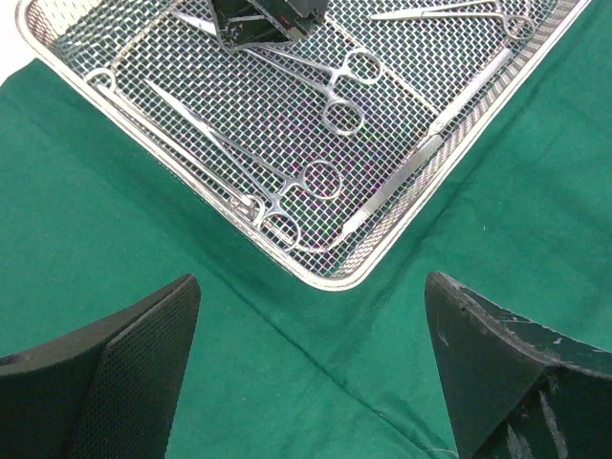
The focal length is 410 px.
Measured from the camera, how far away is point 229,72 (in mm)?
306

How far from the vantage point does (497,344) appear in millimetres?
90

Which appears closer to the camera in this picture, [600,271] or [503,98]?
[503,98]

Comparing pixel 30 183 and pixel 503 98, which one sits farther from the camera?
pixel 30 183

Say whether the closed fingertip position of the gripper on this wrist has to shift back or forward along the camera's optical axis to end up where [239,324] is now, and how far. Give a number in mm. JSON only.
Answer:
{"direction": "forward", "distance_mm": 131}

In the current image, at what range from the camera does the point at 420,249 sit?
30.3 cm

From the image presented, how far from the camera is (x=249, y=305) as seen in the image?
0.283 m

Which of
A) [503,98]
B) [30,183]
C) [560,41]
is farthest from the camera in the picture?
[560,41]

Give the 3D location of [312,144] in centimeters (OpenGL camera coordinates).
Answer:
(0.5, 6.3, -30.7)

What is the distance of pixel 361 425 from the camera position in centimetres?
27.7

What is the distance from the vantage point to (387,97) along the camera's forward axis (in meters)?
0.319

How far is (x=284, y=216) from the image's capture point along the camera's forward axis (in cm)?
29.3

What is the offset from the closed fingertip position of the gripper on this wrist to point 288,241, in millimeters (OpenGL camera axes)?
(-15, 11, -142)

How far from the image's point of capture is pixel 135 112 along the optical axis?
0.289 metres

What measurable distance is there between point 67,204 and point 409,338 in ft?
0.832

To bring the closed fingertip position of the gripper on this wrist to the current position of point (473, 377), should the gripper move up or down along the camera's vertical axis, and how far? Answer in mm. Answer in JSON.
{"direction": "down", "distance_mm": 18}

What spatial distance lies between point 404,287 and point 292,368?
98 mm

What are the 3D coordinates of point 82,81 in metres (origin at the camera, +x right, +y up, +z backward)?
(-0.122, 0.081, -0.226)

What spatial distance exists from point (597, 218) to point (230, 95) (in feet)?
0.999

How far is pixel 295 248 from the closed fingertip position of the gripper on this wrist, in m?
0.141

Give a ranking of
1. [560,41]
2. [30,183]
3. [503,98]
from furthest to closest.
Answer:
[560,41], [30,183], [503,98]

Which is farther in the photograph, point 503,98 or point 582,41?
point 582,41

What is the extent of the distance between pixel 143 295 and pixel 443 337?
212 millimetres

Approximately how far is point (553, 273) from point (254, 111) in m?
0.258

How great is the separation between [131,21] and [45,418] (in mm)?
314

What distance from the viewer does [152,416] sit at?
10.5cm

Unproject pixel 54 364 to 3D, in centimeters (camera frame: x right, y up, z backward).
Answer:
(-4.2, -2.3, -7.0)
